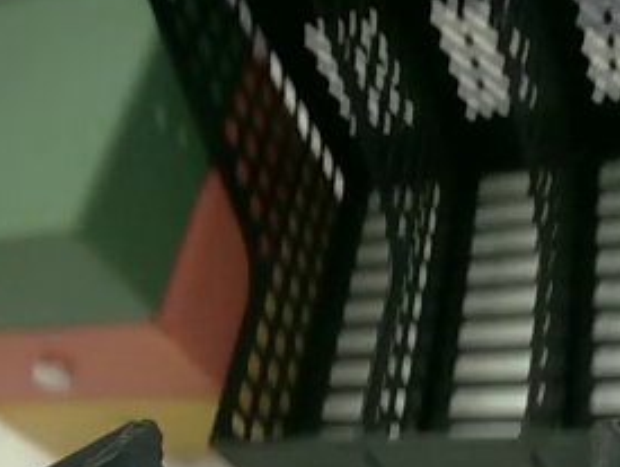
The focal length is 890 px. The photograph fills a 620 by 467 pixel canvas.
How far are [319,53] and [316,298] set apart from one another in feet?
0.499

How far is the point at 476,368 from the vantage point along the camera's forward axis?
51.5 centimetres

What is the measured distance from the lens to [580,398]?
47.2 centimetres

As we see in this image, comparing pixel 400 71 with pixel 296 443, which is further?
pixel 400 71

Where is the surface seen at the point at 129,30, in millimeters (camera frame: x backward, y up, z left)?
(-474, 102, 90)

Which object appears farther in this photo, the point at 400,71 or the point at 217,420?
the point at 400,71

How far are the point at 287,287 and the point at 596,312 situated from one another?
18.4cm

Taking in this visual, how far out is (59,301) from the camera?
438 millimetres

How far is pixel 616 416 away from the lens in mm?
457

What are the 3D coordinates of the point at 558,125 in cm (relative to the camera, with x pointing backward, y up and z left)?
(-52.1, 6.4, -14.7)

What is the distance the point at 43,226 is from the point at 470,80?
10.90 inches

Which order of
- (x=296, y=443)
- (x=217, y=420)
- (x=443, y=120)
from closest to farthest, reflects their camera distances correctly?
(x=296, y=443)
(x=217, y=420)
(x=443, y=120)

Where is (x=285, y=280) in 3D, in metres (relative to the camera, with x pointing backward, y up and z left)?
(-0.534, -0.029, 0.014)

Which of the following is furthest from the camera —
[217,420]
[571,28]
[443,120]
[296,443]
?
[443,120]

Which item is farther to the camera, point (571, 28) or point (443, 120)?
point (443, 120)

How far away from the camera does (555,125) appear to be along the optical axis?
51.6 centimetres

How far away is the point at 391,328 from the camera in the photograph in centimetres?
47.8

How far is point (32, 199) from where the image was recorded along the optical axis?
41.2 cm

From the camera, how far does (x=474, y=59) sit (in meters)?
0.536

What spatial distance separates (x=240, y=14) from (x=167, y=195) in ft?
0.450

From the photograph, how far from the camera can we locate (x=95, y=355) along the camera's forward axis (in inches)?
18.65

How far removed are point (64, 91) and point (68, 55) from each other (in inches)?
1.21

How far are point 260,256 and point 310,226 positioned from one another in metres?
0.068
